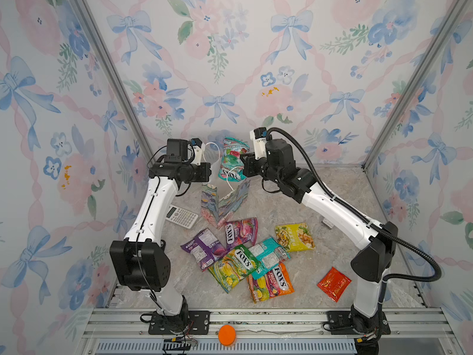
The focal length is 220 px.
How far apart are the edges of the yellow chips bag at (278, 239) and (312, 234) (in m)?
0.151
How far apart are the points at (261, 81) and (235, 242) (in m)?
0.674
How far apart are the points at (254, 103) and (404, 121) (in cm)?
66.9
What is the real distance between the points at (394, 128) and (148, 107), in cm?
114.2
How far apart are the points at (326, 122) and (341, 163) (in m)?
0.305
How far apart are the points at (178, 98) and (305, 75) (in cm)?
54.7
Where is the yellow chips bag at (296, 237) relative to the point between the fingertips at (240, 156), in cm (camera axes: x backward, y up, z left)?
-18.0, -31.7, -23.0
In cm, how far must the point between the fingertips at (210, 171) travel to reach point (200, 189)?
7.8
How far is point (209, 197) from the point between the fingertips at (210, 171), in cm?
10.1
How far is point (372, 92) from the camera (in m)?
0.948
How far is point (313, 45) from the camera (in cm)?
82.3
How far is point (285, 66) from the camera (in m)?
0.878
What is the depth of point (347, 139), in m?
1.141
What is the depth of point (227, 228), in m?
0.958
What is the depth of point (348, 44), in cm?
81.9
